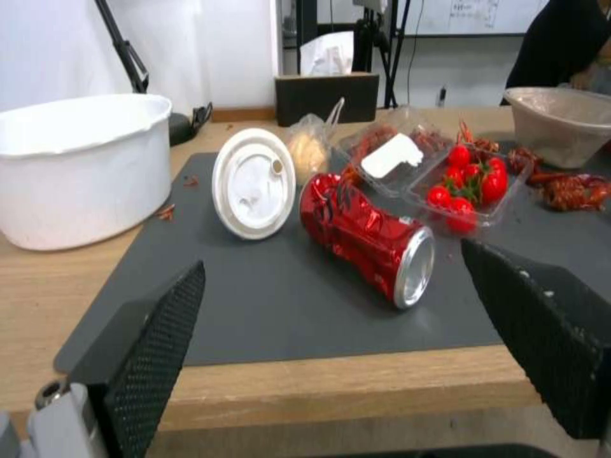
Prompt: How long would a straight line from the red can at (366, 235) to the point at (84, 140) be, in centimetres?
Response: 44.8

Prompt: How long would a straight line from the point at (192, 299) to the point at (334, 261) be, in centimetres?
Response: 21.7

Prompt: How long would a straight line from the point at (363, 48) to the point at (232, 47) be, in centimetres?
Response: 165.7

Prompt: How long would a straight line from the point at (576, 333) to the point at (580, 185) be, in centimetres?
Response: 43.5

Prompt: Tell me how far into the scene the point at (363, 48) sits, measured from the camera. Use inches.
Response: 83.5

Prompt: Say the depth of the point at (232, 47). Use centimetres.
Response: 70.1

